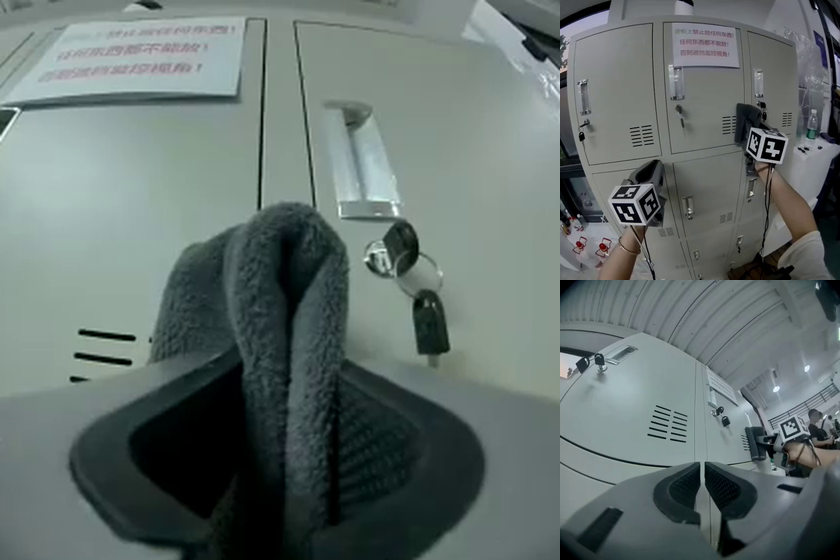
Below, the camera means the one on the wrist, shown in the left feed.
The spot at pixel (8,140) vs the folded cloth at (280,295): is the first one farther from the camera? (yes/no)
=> Yes.
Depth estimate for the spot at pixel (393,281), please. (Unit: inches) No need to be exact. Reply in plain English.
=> From where the picture was taken, the spot at pixel (393,281) is about 6 inches away.
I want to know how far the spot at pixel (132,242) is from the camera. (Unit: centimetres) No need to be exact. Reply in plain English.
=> Measured from the camera, the spot at pixel (132,242) is 15 centimetres away.
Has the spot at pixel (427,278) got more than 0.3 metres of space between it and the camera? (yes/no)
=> No.
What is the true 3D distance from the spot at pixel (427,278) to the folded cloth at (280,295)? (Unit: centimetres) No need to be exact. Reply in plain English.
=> The actual distance between the spot at pixel (427,278) and the folded cloth at (280,295) is close to 11 centimetres.
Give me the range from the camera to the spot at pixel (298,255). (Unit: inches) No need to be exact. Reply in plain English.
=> From the lens, the spot at pixel (298,255) is about 4 inches away.
